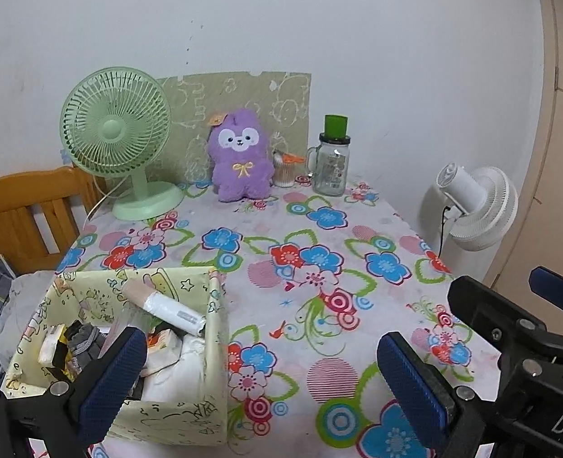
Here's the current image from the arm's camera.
The purple plush toy located at (240,156) lies at roughly 59.2 cm from the camera.
Of the point at (59,219) and the point at (101,40), the one sitting further away is the point at (59,219).
Given the point at (287,13) and the point at (129,431), the farther one from the lens is the point at (287,13).
The z-distance from the camera to the point at (456,93) is 70.6 cm.
The estimated depth of the point at (300,338) from the camera is 31.6 cm.
The range from the camera to the point at (362,193) is 68.3 cm.
